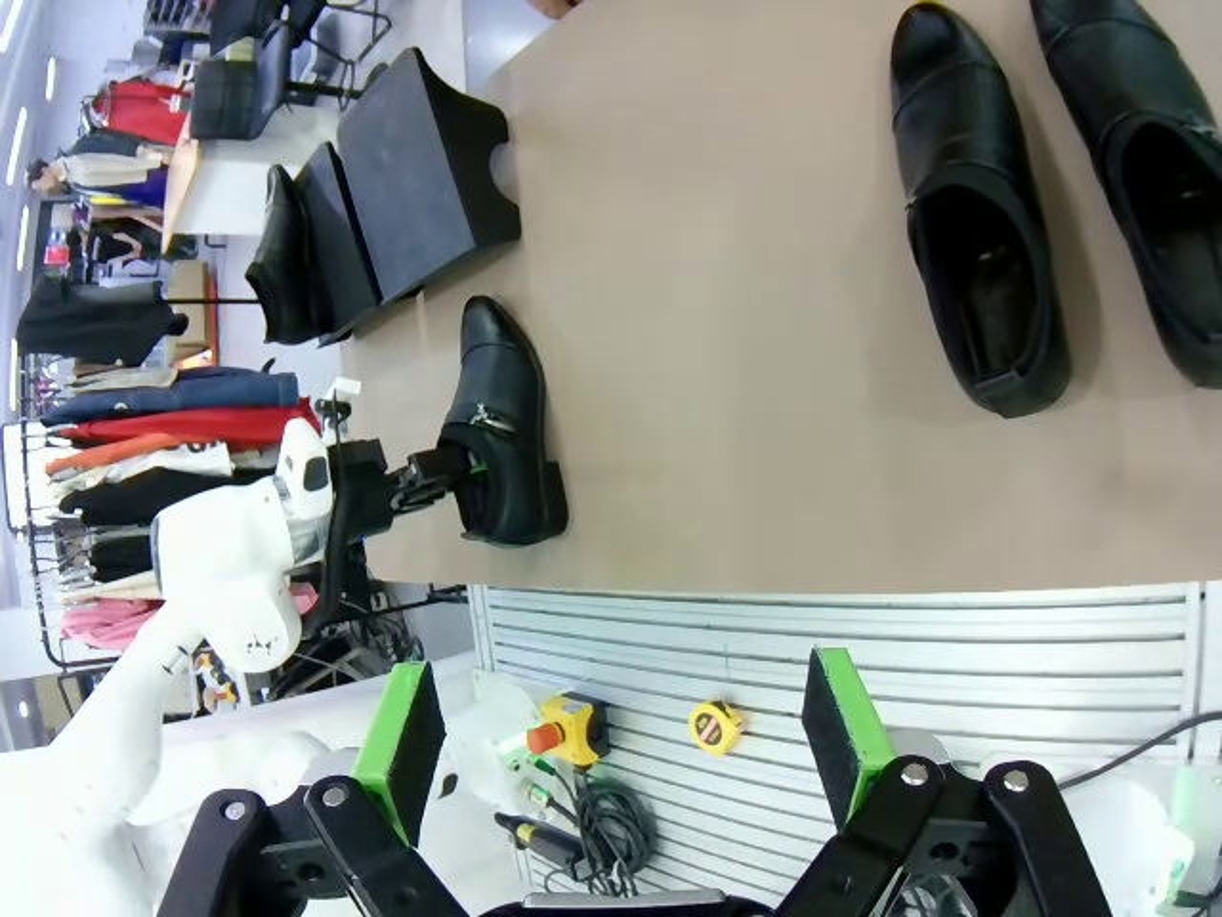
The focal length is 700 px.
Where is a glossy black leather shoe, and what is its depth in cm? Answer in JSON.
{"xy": [510, 505], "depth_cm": 65.2}
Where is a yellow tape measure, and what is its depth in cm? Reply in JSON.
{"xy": [715, 725], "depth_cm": 73.5}
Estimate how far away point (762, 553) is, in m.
0.531
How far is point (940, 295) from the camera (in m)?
0.344
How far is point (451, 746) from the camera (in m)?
0.895
